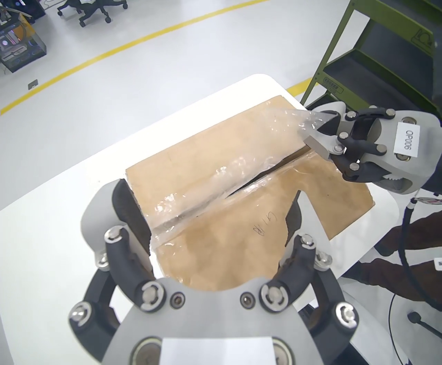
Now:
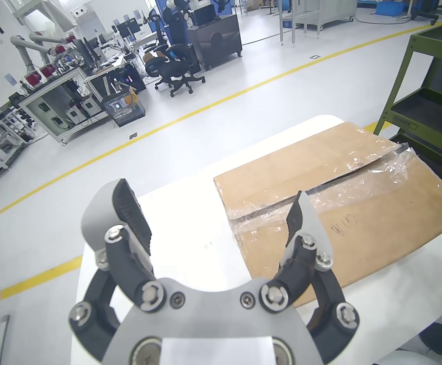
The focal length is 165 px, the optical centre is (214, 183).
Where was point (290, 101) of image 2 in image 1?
[230, 46]
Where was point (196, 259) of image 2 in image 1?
hidden
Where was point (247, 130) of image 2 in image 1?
[183, 79]
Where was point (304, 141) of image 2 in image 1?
[233, 120]
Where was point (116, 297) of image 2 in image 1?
[41, 309]
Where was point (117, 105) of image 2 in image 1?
[5, 42]
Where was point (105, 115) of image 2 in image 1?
out of view
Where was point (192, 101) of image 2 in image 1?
[111, 33]
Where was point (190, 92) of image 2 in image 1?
[108, 20]
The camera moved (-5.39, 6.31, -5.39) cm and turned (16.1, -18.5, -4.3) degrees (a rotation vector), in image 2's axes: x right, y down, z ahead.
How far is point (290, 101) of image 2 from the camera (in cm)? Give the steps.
In image 1: (230, 46)
Lens distortion: too large to triangulate
Depth ≈ 178.1 cm
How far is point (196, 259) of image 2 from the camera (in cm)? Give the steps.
In image 1: hidden, so can't triangulate
Depth ≈ 41.4 cm
